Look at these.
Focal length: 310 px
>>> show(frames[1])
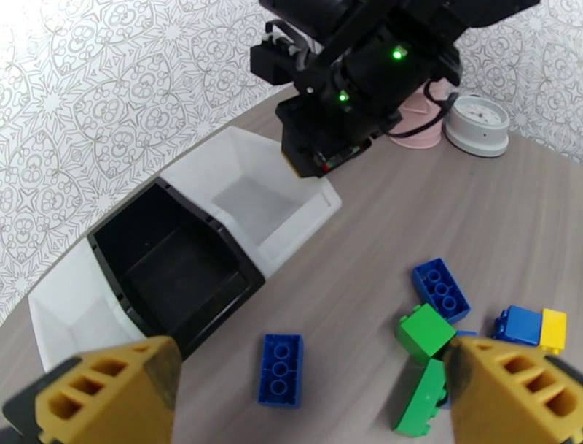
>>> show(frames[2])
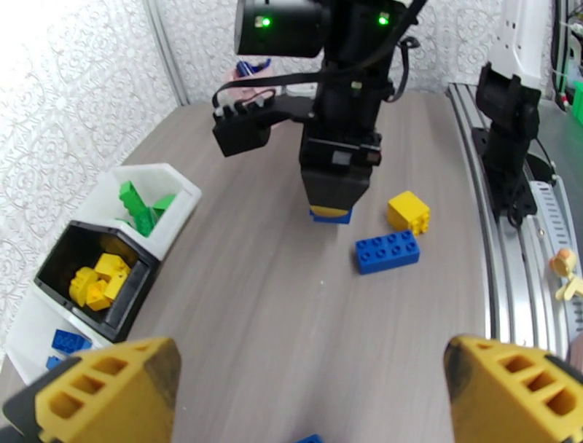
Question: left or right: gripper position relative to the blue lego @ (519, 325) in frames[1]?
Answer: Left

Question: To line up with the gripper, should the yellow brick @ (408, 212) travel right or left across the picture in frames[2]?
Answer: Left

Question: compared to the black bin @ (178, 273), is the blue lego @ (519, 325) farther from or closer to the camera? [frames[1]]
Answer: Closer

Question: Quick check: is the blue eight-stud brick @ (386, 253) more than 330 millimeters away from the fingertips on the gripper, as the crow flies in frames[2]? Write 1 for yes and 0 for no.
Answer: 0

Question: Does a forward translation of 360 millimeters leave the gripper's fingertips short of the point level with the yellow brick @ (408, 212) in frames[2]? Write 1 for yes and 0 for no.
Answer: 0

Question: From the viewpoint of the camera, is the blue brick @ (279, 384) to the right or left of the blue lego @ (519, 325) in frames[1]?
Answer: Left

